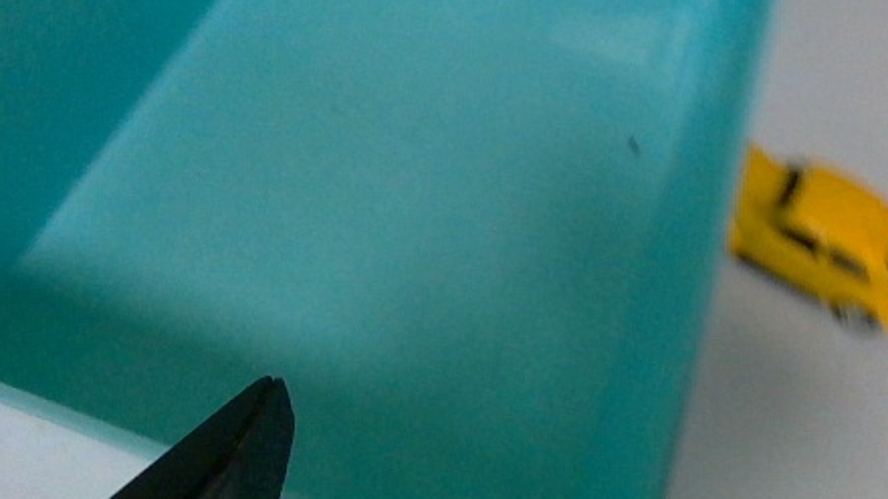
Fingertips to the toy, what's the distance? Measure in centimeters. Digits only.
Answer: 24
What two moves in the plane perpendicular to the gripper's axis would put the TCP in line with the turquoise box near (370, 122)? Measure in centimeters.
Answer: left 8 and down 8
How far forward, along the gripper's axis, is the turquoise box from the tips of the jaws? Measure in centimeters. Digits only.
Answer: 25
